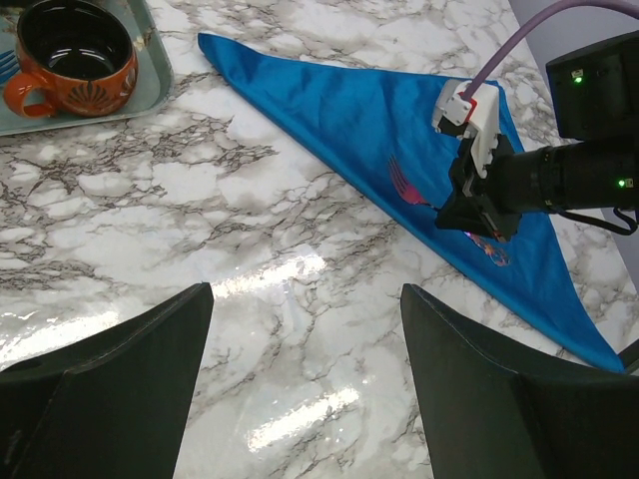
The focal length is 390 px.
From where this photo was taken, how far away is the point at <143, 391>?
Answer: 0.093 meters
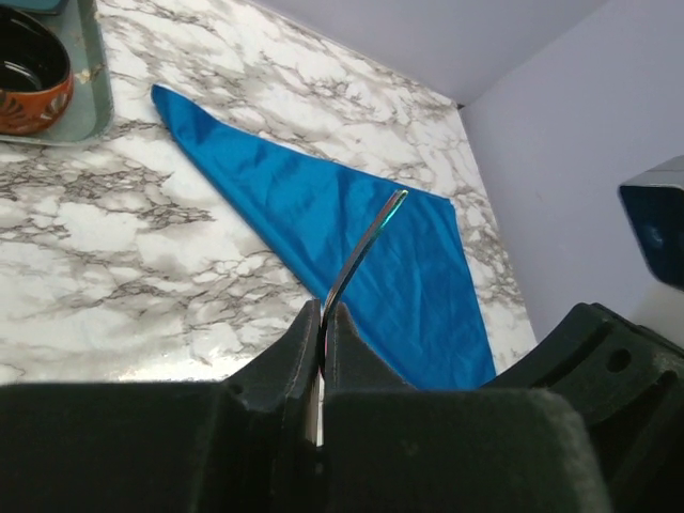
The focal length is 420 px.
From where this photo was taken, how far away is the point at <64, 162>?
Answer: 0.336 meters
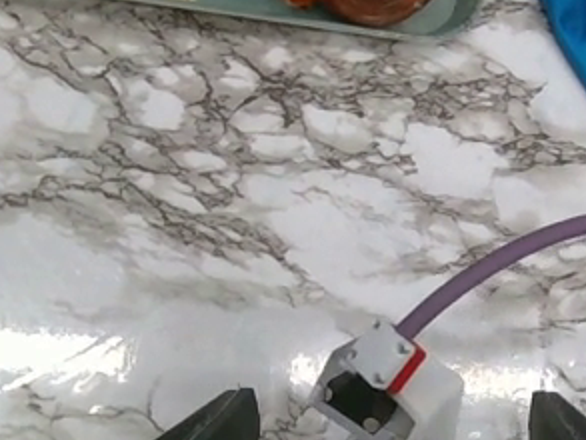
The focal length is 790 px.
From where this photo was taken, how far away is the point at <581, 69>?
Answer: 0.481 meters
